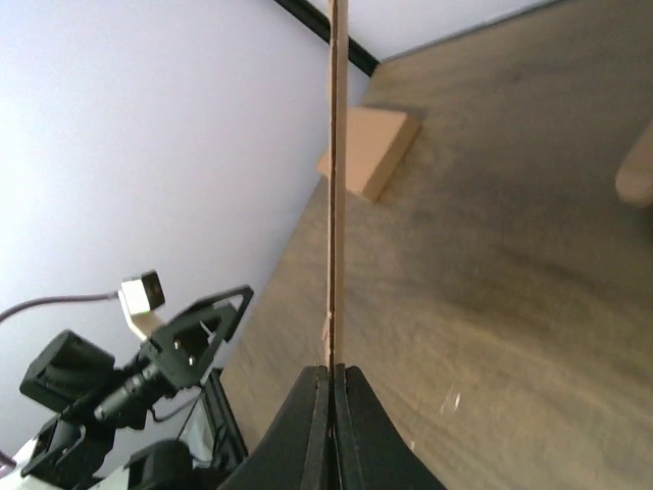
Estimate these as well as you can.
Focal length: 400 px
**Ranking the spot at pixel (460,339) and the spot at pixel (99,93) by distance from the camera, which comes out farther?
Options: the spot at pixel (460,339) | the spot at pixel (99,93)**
the spot at pixel (99,93)

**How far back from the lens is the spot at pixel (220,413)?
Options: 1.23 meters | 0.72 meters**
0.72 meters

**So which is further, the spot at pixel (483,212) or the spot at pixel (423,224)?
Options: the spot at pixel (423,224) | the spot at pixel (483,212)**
the spot at pixel (423,224)

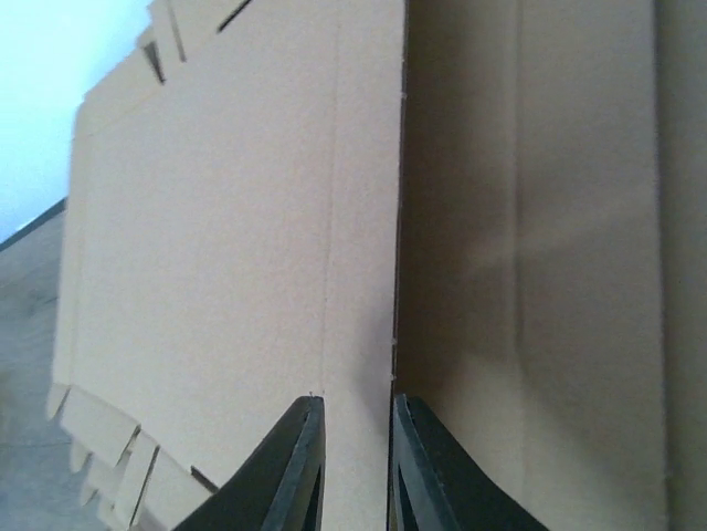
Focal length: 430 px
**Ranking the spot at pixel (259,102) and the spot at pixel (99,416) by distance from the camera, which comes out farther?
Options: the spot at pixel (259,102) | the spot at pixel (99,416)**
the spot at pixel (99,416)

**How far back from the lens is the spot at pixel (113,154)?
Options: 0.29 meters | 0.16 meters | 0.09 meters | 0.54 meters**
0.29 meters

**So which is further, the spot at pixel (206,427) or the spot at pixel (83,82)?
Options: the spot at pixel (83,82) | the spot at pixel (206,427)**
the spot at pixel (83,82)

